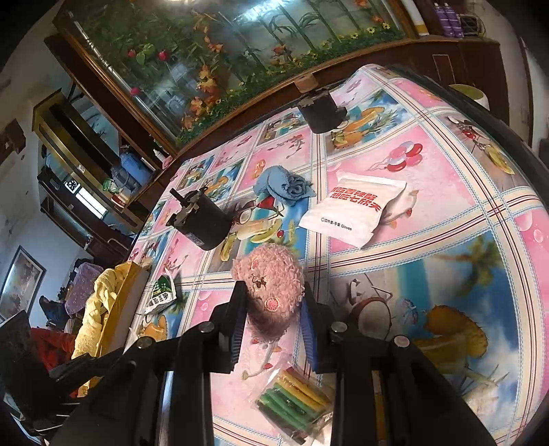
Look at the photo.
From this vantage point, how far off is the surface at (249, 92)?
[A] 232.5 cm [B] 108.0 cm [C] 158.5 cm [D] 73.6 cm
[B] 108.0 cm
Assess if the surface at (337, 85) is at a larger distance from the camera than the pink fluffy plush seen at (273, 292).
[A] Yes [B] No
[A] Yes
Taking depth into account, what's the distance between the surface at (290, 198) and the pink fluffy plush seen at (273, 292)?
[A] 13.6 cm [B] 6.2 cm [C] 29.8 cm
[A] 13.6 cm
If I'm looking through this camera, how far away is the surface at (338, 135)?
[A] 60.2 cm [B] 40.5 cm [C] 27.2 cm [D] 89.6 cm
[C] 27.2 cm
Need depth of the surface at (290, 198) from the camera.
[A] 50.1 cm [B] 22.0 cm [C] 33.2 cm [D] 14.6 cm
[B] 22.0 cm
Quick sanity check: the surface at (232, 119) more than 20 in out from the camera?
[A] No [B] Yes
[B] Yes
